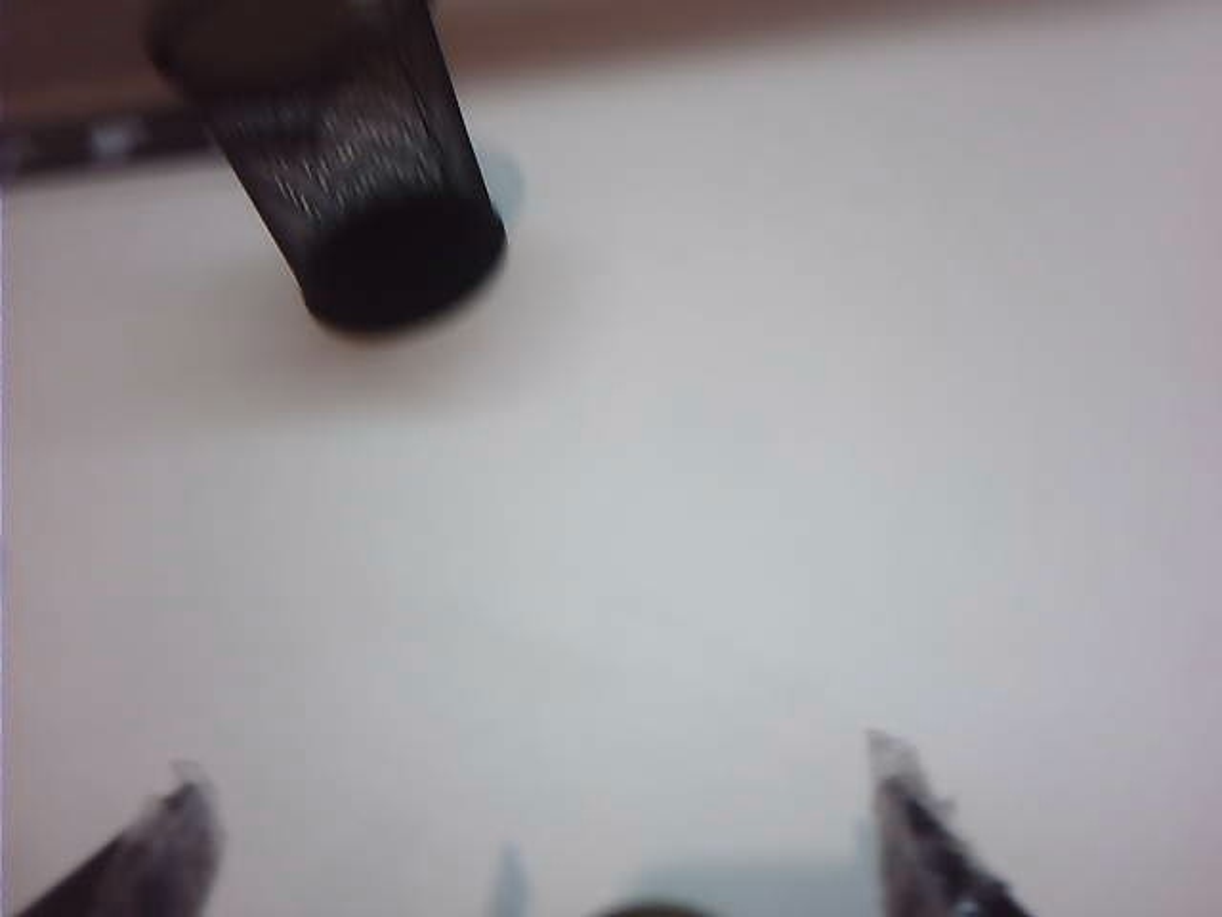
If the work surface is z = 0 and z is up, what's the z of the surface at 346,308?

1.6 cm

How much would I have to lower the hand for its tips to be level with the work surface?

12.4 cm

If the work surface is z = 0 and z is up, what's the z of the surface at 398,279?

2.5 cm

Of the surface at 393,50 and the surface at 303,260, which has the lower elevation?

the surface at 303,260

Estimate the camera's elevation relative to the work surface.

22.0 cm

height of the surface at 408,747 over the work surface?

0.0 cm

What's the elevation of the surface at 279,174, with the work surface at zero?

7.2 cm

